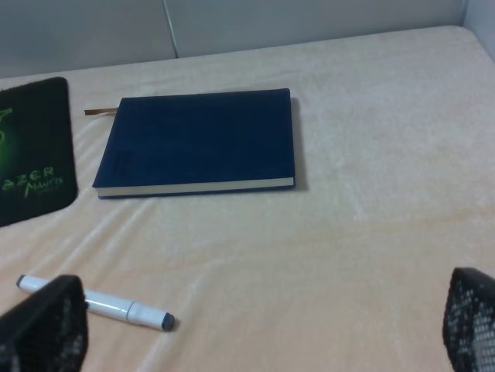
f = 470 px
I'd like to know the width of the notebook @ (217, 142).
A) 14 in
B) 24 in
C) 8 in
D) 5 in
C
Where along the depth axis is the notebook @ (217, 142), counting from the camera?
A) 44 in
B) 21 in
B
Depth-wise, the pen or the green snake logo: which comes first?
A) the green snake logo
B) the pen
B
